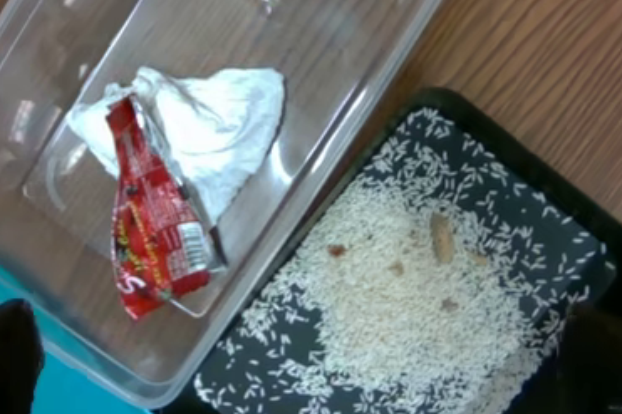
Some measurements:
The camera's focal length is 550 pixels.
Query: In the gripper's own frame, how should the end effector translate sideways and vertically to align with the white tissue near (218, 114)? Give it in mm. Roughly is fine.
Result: 52 left and 63 down
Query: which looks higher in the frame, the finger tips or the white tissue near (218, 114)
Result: the white tissue near (218, 114)
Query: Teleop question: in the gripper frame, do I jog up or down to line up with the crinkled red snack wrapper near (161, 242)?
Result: down
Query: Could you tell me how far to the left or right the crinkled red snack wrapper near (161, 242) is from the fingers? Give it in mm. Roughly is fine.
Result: 87 left
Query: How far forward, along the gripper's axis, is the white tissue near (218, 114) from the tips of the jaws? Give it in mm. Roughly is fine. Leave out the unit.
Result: 248
